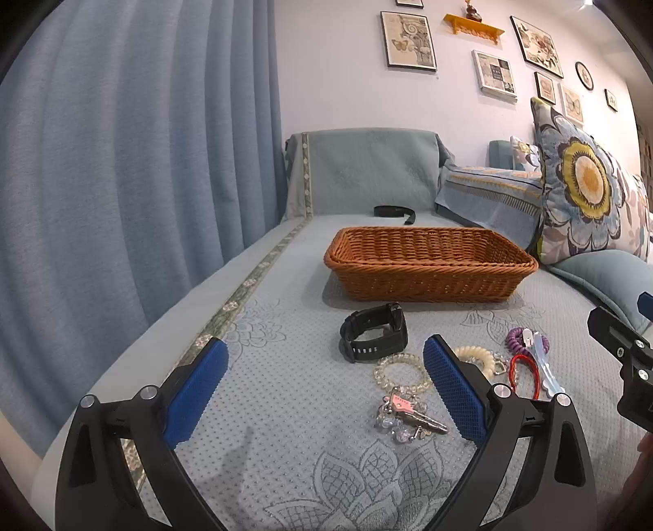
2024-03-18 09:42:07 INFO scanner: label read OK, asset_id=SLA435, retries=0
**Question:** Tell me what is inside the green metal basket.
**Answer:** The basket is brown wicker rather than green metal, and it looks empty.

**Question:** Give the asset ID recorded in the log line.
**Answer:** SLA435

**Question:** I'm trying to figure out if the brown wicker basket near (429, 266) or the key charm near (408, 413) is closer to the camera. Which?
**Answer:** Pretty sure it's the key charm.

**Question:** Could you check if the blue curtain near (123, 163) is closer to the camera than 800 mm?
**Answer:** Yes

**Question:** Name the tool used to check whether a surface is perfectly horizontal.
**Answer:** A spirit level

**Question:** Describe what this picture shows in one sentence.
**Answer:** A robot gripper with blue pads faces a pale couch holding a brown wicker basket, a black watch, and several bracelets and hair ties, with a curtain on the left and framed pictures on the wall.

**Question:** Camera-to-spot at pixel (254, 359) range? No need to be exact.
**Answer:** I'd estimate 237 mm.

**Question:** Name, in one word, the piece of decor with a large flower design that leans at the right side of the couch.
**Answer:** Pillow

